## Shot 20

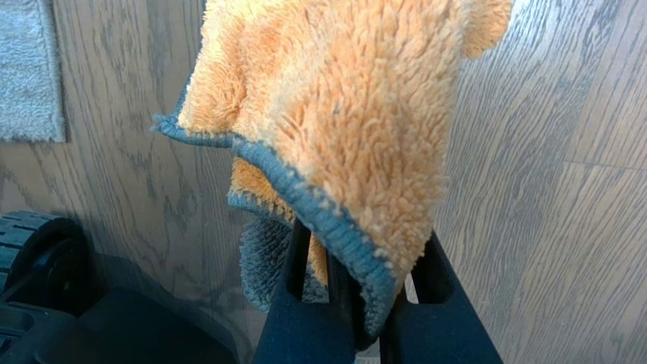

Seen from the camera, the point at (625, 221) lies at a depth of 454mm.
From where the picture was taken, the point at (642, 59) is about 387mm away.
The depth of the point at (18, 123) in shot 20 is 427mm.
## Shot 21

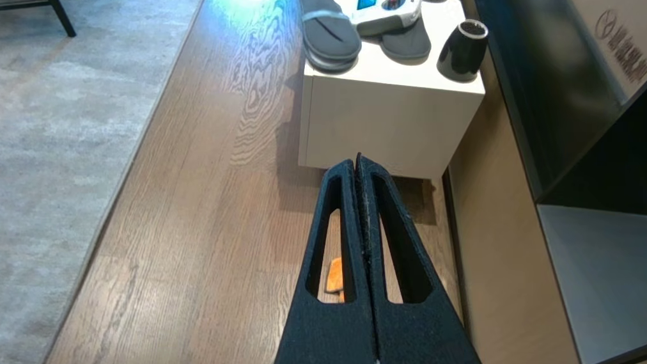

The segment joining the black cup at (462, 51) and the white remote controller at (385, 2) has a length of 209mm.
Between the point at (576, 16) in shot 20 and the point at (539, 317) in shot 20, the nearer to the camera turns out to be the point at (576, 16) in shot 20.
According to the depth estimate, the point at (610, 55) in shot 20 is 387mm from the camera.
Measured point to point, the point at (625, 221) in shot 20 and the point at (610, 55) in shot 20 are 188mm apart.
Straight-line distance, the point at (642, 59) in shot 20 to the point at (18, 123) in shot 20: 626mm.
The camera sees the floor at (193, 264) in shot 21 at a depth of 1001mm.
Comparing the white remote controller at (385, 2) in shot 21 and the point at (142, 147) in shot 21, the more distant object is the point at (142, 147) in shot 21.
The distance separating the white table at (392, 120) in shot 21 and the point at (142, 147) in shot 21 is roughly 736mm.
